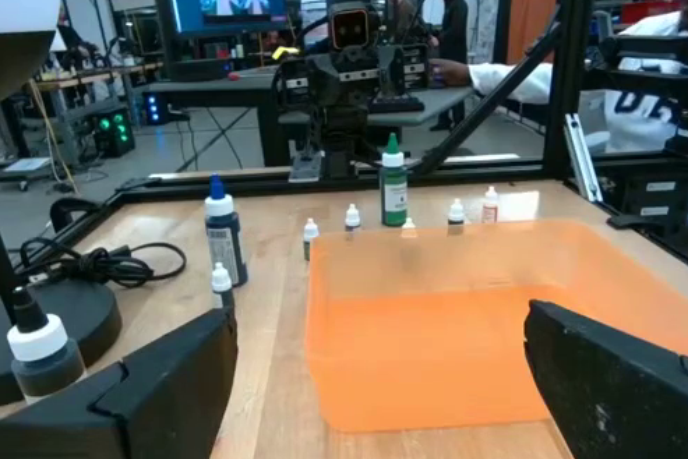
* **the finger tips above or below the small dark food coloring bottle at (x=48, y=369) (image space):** above
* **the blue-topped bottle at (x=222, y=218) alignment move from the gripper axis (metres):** left 0.123, down 0.081
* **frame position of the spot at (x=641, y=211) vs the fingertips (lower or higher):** higher
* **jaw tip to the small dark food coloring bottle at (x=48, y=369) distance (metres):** 0.222
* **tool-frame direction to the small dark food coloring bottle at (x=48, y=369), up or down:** down
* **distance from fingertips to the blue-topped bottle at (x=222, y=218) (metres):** 0.361
